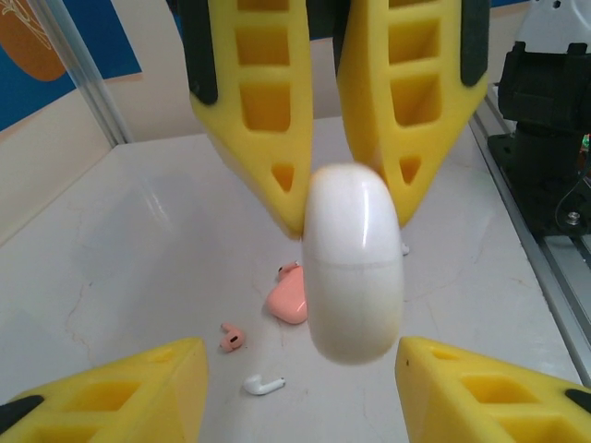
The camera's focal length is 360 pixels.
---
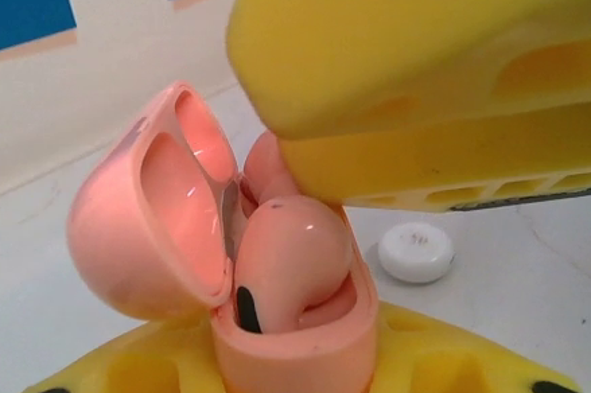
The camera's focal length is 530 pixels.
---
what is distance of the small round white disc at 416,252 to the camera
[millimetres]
Looks like 341 mm.
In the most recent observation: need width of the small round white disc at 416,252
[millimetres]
roughly 49 mm
